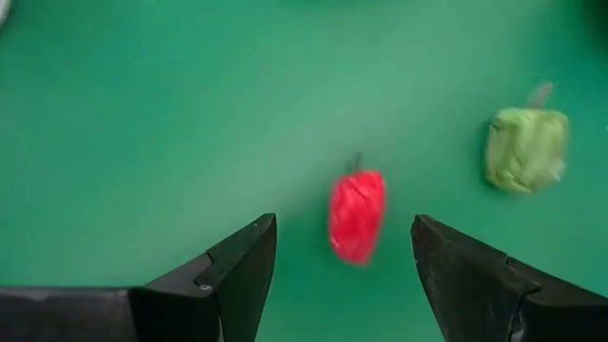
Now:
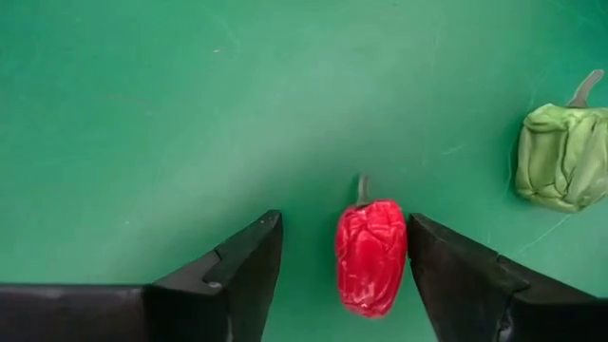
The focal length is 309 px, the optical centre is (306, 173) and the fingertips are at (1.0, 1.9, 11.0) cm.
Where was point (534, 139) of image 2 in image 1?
[497, 134]
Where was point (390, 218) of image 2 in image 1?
[375, 184]
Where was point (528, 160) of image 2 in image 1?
[493, 151]
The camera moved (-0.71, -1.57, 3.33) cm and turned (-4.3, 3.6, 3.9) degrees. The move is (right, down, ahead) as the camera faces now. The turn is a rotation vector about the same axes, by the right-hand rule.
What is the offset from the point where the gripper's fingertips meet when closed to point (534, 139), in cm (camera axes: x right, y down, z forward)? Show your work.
Same point in image 1: (497, 134)
Lens distortion: small
Without the rotation = (497, 134) rotated by (4.3, -3.6, -3.9) degrees = (470, 100)
Disparity in x = 470 - 534 = -64 px
Pixels from centre = 470 - 306 = 164 px
Depth = (focal length * move right - pixels from centre * move ahead) / disparity = (309 * (-0.71) - 164 * 3.33) / (-64) = (-219.39 - 546.12) / (-64) = -765.51 / (-64) = 12.0 cm
Right of the camera ≈ 9.0 cm
Down from the camera ≈ -1.4 cm
From the fingertips = (right, down, depth) - fingertips = (9.0, -1.4, 12.0) - (1.0, 1.9, 11.0) = (8.0, -3.3, 1.0) cm
Between the fingers? no
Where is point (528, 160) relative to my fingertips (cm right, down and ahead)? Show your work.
Same point in image 1: (493, 151)
Lens distortion: small
Without the rotation = (493, 151) rotated by (4.3, -3.6, -3.9) degrees = (466, 117)
Disparity in x = 466 - 528 = -62 px
Pixels from centre = 466 - 306 = 160 px
Depth = (focal length * move right - pixels from centre * move ahead) / disparity = (309 * (-0.71) - 160 * 3.33) / (-62) = (-219.39 - 532.8) / (-62) = -752.19 / (-62) = 12.1 cm
Right of the camera = (x - centre x) * depth / focal length = (528 - 306) * 12.1 / 309 = 8.7 cm
Down from the camera = (y - centre y) * depth / focal length = (160 - 173) * 12.1 / 309 = -0.5 cm
From the fingertips = (right, down, depth) - fingertips = (8.7, -0.5, 12.1) - (1.0, 1.9, 11.0) = (7.7, -2.4, 1.1) cm
Between the fingers? no
